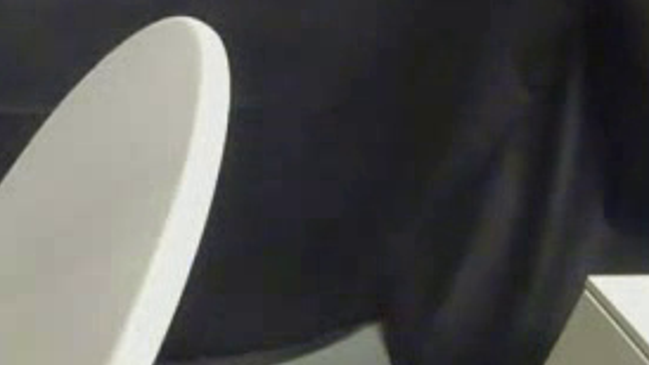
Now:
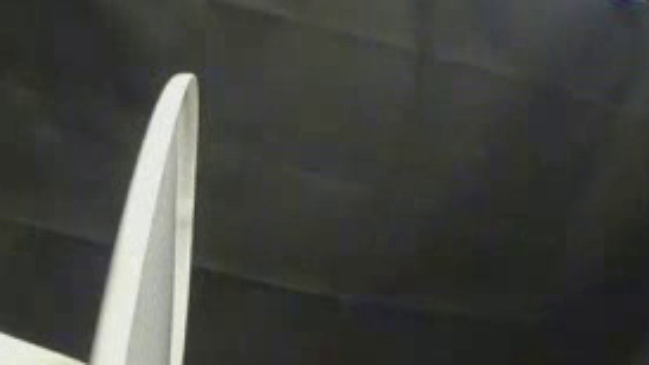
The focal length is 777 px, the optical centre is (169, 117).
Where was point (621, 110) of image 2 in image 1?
out of view
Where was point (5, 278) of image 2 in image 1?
out of view
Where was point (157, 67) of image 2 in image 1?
out of view
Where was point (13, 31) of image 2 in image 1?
out of view
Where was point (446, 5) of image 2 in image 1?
out of view
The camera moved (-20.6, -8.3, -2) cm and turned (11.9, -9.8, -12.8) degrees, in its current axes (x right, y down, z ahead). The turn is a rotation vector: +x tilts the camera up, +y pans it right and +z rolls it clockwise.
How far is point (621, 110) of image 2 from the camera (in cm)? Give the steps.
In image 1: out of view, so can't triangulate
Estimated depth ≈ 105.8 cm
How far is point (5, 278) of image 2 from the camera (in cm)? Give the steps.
In image 1: out of view, so can't triangulate
Estimated depth ≈ 105.5 cm
